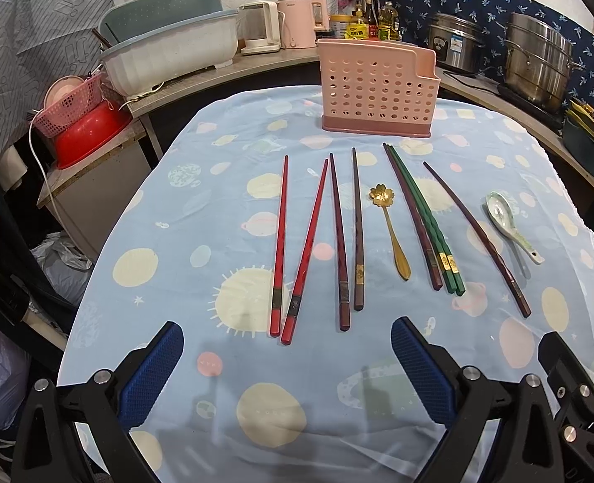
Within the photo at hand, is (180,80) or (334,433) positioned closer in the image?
(334,433)

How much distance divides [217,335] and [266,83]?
0.700 meters

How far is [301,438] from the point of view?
0.132 meters

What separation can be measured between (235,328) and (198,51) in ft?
2.341

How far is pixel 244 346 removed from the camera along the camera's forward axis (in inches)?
6.98

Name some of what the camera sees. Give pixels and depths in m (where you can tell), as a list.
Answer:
- red basin (88, 131): 0.491 m
- white dish tub (169, 58): 0.485 m
- blue patterned tablecloth (285, 413): 0.144 m
- pink perforated utensil holder (376, 89): 0.311 m
- ceramic spoon (510, 225)
- gold flower spoon (391, 229): 0.245 m

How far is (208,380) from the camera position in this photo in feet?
0.520

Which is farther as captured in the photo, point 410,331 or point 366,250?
point 366,250

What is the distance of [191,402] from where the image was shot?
0.480 ft

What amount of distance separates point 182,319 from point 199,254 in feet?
0.225

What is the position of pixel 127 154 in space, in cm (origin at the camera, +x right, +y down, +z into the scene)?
(-43.6, -23.0, 53.3)

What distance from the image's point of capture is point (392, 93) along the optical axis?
0.311 m

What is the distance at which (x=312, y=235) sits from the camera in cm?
24.3

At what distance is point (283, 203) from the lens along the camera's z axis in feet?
0.901

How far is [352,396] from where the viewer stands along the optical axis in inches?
5.86

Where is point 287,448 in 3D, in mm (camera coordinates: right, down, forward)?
(-5, 135, 127)

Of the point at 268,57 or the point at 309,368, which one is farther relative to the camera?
the point at 268,57

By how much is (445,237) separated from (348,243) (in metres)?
0.105
